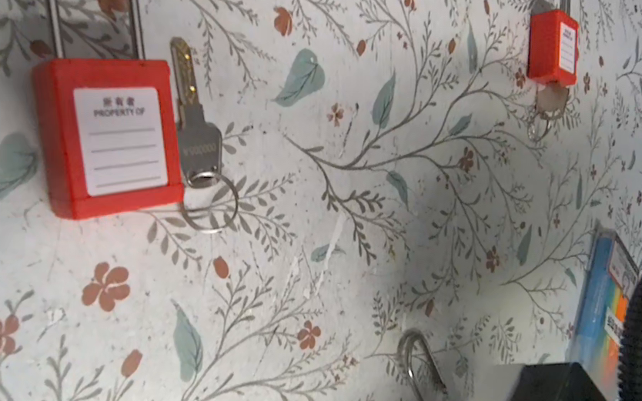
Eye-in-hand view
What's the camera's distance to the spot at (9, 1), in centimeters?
Roughly 15.6 centimeters from the viewpoint.
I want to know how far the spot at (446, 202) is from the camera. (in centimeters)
It's roughly 33.2 centimeters from the lens.
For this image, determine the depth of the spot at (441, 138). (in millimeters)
Looks like 323 millimeters.
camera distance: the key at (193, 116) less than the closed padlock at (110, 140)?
Nope.
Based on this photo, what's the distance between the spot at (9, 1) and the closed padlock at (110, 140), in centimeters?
I'd say 4.9 centimeters.
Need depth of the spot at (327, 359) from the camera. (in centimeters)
Maybe 26.1 centimeters.
